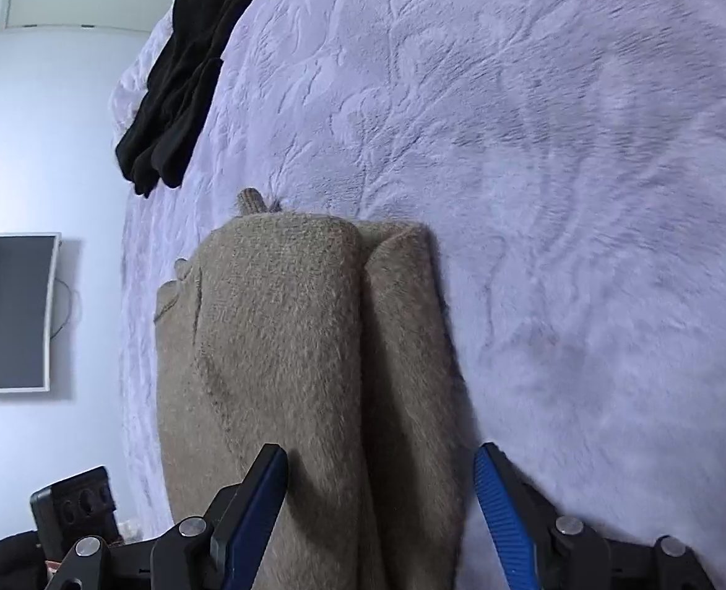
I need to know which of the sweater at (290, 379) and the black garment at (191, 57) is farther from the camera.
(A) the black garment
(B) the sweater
(A)
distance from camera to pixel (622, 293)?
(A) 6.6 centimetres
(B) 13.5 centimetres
(A)
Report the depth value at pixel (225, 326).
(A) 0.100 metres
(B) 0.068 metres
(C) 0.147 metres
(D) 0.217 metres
(C)
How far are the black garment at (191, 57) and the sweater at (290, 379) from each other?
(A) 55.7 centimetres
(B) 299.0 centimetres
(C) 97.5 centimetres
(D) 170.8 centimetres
(A)
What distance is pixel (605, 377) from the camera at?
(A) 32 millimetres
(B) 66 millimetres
(B)
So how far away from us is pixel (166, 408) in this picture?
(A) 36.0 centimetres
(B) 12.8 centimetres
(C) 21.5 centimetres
(C)
